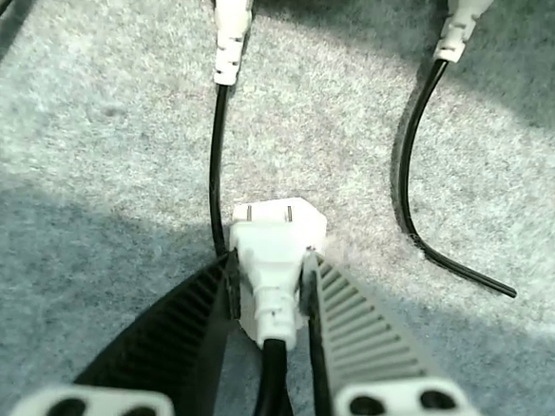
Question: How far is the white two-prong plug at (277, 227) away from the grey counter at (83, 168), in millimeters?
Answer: 72 millimeters

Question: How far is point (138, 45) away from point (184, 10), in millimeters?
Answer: 19 millimeters

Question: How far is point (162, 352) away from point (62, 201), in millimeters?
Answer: 88 millimeters

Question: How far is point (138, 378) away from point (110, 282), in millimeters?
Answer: 92 millimeters

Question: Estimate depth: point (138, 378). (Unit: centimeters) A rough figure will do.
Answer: 8 centimeters

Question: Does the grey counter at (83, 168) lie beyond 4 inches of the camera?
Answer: Yes

